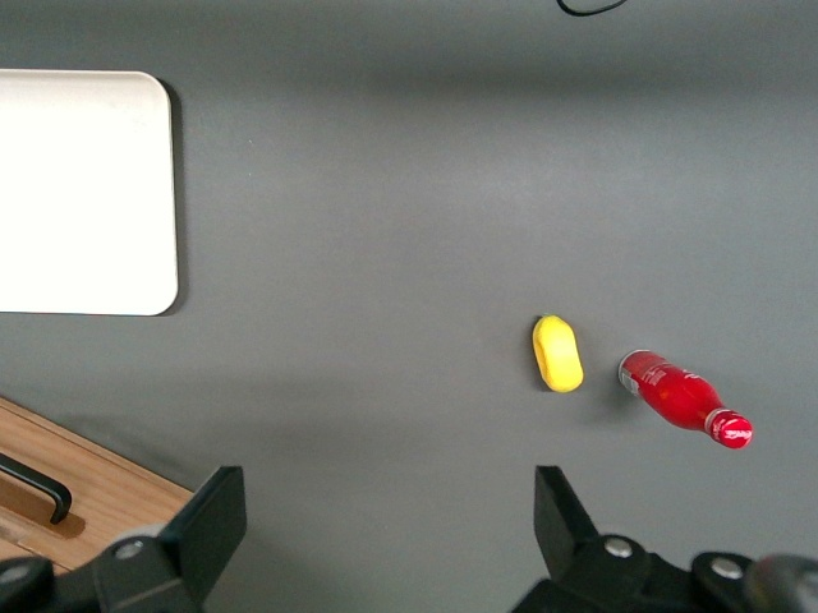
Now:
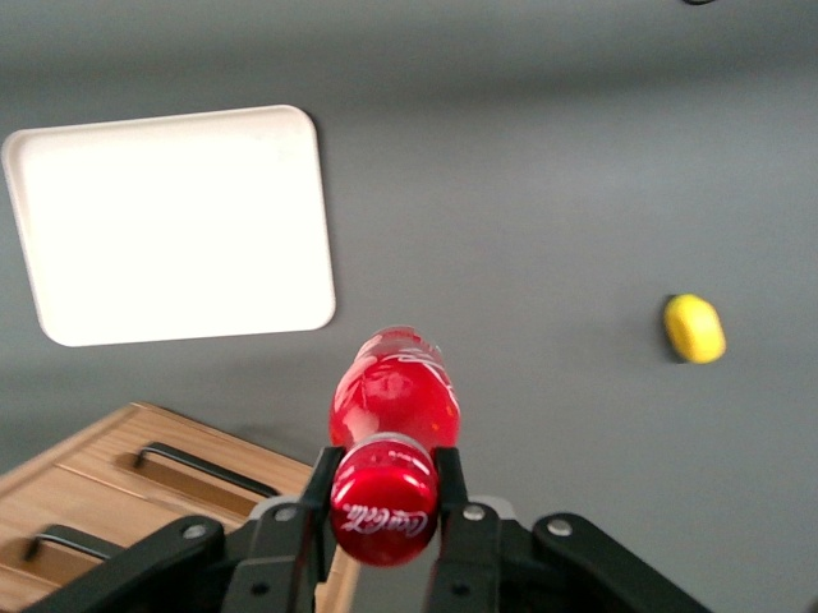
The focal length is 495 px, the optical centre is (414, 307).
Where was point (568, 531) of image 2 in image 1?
on the gripper
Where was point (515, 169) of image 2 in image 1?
[380, 165]
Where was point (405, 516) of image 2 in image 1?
moved
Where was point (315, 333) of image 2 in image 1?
[153, 320]
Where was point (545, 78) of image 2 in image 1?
[417, 73]
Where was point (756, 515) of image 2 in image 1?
hidden
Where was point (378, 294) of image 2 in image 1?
[227, 284]
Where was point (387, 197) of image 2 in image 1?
[244, 181]
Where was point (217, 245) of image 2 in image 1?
[59, 214]
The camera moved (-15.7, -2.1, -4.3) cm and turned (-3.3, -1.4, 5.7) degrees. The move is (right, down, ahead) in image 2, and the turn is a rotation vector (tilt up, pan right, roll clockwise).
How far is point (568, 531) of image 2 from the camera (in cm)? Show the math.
In image 1: it moves with the camera, so can't triangulate
Depth ≈ 9.9 cm
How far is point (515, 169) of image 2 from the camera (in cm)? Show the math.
In image 1: (380, 165)
Lens distortion: small
Without the rotation = (380, 165) rotated by (3.3, 1.4, -5.7) degrees = (376, 137)
Shift in x = 376 − 515 = -139 px
Pixels from centre = 376 − 414 = -38 px
Depth = (focal length × move right − pixels from centre × move ahead) / shift = (495 × (-15.7) − (-38) × (-4.3)) / (-139) = (-7771.5 − 163.4) / (-139) = -7934.9 / (-139) = 57.1 cm
